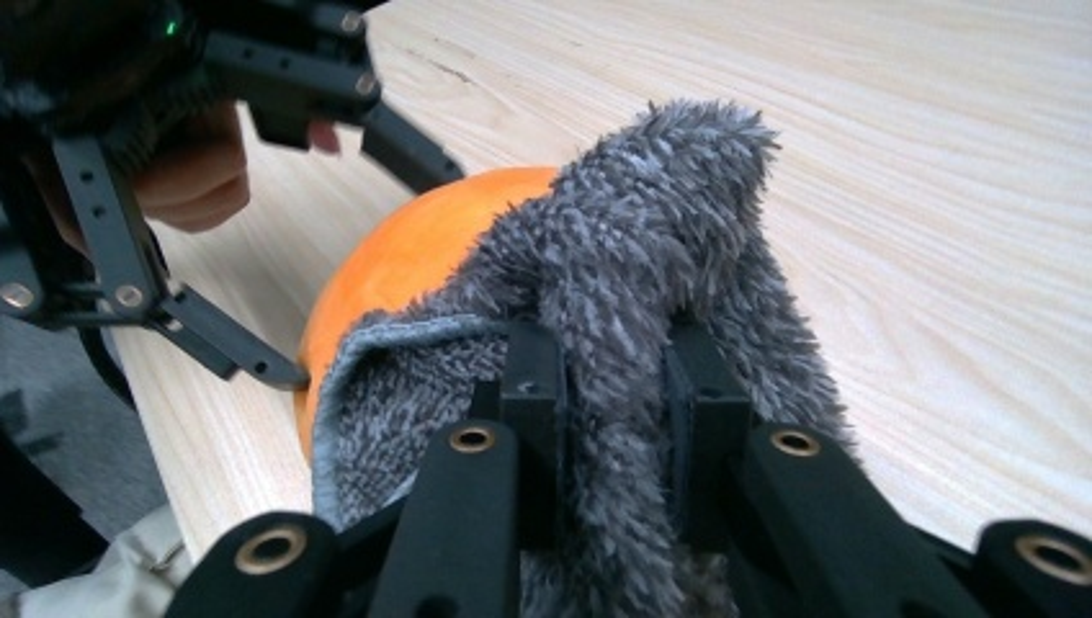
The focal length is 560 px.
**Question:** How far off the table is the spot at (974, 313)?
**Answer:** About 0.0 in

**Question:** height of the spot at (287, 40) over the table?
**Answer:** About 4.7 in

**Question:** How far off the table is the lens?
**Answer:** About 7.2 in

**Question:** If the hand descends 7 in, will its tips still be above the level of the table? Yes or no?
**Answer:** No

